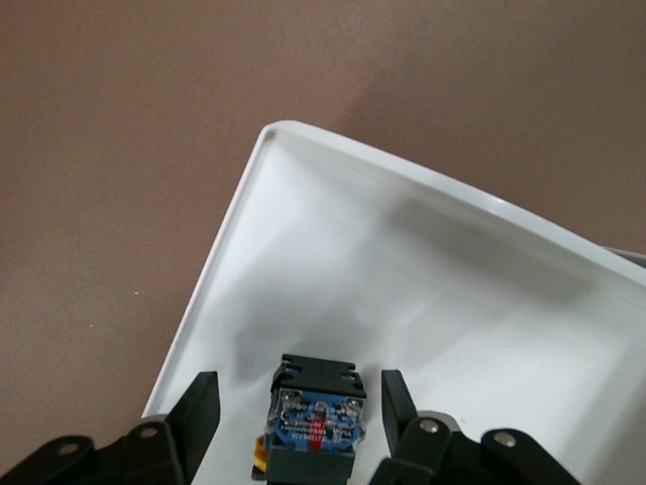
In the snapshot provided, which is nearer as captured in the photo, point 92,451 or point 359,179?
point 92,451

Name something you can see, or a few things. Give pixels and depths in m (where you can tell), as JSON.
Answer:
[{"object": "button", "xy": [315, 414], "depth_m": 0.154}, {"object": "drawer", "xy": [303, 141]}]

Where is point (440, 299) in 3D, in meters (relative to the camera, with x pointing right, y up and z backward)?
(0.056, -0.027, -0.190)

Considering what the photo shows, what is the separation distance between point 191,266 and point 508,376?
0.18 m

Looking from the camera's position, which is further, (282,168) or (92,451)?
(282,168)

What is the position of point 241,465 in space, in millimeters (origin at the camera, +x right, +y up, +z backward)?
(-42, -110, -194)

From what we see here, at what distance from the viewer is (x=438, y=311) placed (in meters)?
0.19

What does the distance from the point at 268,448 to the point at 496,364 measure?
119 millimetres

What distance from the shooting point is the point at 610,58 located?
231 millimetres

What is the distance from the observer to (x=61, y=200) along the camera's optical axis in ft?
0.72

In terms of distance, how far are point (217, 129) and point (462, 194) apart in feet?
0.52

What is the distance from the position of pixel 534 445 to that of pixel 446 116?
0.18 m

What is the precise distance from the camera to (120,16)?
0.21m

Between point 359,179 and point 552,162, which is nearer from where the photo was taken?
point 359,179

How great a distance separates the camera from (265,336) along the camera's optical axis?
0.18 metres

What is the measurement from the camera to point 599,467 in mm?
190

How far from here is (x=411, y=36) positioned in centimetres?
22.0

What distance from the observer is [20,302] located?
0.23 meters
